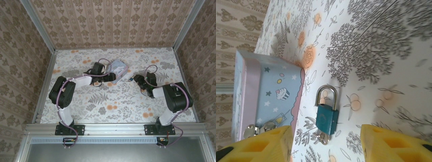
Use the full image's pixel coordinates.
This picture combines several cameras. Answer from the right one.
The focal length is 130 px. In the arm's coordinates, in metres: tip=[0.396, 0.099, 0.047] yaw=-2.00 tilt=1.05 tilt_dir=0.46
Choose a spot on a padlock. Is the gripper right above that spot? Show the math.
Padlock: at (327, 118)
Going straight down, the gripper lands at: (357, 125)
Error right in the picture ~ -0.029 m
Error up in the picture ~ 0.004 m
Picture right, in the arm's axes = (cos(yaw), sin(yaw)) = (cos(-2.00), sin(-2.00)) = (-0.416, -0.909)
Picture up, in the arm's axes = (-sin(yaw), cos(yaw)) = (0.909, -0.416)
Move = error right * picture right + error up * picture up = -0.029 * (-0.416, -0.909) + 0.004 * (0.909, -0.416) = (0.016, 0.025) m
New position = tip + move = (0.396, 0.099) + (0.016, 0.025) = (0.412, 0.124) m
Length of the move = sqrt(0.016**2 + 0.025**2) = 0.030 m
Lined up (within 0.02 m)? 0.030 >= 0.02, so no
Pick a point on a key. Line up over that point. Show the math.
Key: at (322, 137)
Going straight down, the gripper lands at: (357, 125)
Error right in the picture ~ -0.040 m
Error up in the picture ~ -0.017 m
Picture right, in the arm's axes = (cos(yaw), sin(yaw)) = (cos(-2.00), sin(-2.00)) = (-0.416, -0.909)
Picture up, in the arm's axes = (-sin(yaw), cos(yaw)) = (0.909, -0.416)
Move = error right * picture right + error up * picture up = -0.040 * (-0.416, -0.909) + (-0.017) * (0.909, -0.416) = (0.001, 0.043) m
New position = tip + move = (0.396, 0.099) + (0.001, 0.043) = (0.397, 0.142) m
Length of the move = sqrt(0.001**2 + 0.043**2) = 0.043 m
Lined up to begin with (within 0.02 m)? 0.043 >= 0.02, so no
